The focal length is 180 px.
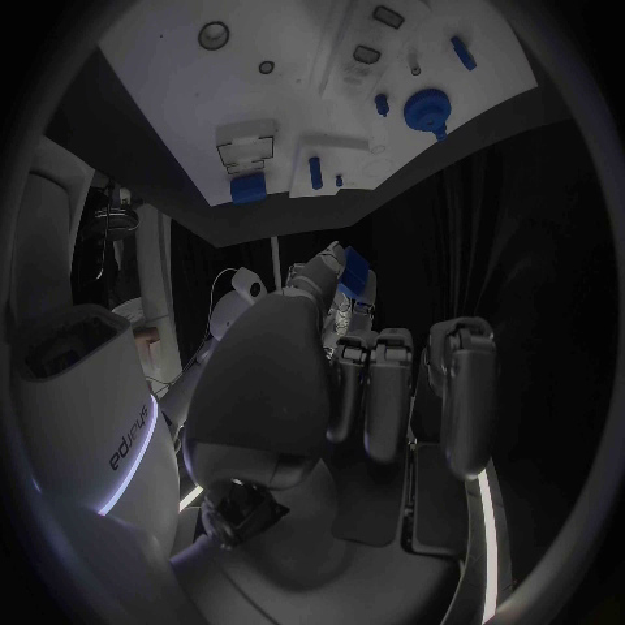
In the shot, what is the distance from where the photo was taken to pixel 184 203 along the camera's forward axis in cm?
24.6

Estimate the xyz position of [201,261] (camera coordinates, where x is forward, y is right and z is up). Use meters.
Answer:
(1.160, -0.881, 0.331)

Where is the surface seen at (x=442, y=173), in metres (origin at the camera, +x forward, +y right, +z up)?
(0.718, 0.716, 0.640)

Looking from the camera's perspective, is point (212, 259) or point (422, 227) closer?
point (422, 227)

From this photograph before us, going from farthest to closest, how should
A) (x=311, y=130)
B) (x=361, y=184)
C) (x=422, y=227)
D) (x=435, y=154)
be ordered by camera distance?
(x=422, y=227) > (x=361, y=184) > (x=435, y=154) > (x=311, y=130)

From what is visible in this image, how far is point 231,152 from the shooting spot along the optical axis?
0.512 feet

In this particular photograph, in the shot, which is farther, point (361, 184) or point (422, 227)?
point (422, 227)

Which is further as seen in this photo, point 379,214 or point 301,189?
point 379,214

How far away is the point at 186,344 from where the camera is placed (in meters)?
1.167

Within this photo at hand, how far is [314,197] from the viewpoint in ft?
1.260

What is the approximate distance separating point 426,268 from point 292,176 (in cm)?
105.6

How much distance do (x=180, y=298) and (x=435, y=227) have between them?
5.979 ft

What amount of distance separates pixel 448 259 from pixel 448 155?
0.884m

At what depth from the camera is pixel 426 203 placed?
34.26 inches

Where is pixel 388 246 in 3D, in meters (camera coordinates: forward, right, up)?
(1.031, 0.465, 0.348)

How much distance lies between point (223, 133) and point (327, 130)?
0.417ft

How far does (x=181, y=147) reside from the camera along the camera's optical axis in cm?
13.1

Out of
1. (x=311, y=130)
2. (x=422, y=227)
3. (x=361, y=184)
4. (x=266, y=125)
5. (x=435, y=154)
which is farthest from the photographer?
(x=422, y=227)

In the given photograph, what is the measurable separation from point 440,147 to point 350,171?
0.166 m

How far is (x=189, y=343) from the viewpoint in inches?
46.60

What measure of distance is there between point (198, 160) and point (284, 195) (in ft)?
0.683

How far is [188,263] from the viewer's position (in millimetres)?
1110

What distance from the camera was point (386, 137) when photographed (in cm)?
19.3
